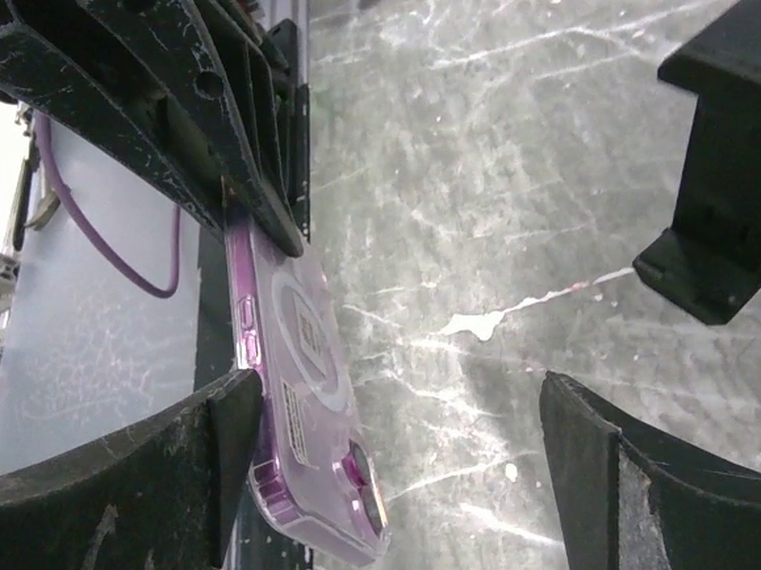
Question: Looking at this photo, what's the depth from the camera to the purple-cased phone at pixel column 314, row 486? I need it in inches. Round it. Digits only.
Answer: 6

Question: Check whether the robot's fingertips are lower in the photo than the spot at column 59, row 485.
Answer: no

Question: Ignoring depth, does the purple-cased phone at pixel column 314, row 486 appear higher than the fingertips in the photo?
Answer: no

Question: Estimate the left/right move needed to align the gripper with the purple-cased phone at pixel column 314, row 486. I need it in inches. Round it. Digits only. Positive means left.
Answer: 1

